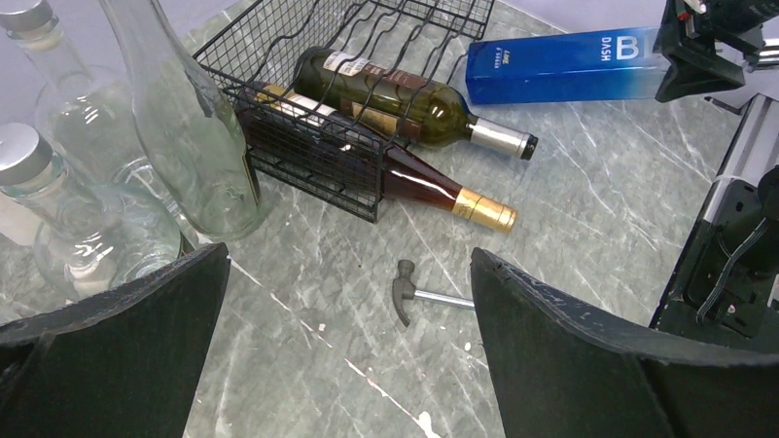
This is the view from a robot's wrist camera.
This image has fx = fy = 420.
1. Do you know how far the fingertips are from the small hammer at (421, 295)?
28.7 cm
2. Looking down the gripper's axis, how far ahead of the tips is the blue square bottle at (567, 65)?
34.0 cm
3. Distance between end-effector fingertips and the silver cap at (501, 137)?
35.7 cm
4. Measure the gap from the fingertips to the gold cap at (485, 209).
30.5 cm
5. By how much, and which way, is the blue square bottle at (567, 65) off to the side of the gripper?
right: 22.9 cm
